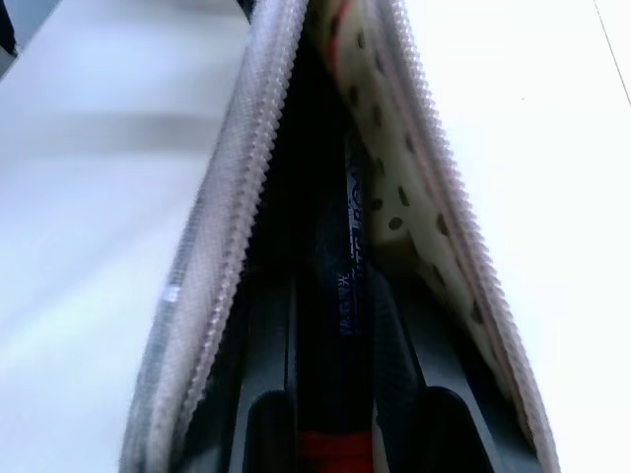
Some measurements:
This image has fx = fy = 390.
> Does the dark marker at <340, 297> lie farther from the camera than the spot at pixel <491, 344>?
yes
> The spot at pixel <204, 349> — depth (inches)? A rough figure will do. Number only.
2
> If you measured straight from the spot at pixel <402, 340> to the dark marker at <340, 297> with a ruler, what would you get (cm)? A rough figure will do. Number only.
2
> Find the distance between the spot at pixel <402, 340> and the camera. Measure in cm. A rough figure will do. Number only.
6
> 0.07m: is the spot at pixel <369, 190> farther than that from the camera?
yes
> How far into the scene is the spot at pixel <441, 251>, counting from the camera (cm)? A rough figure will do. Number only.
6
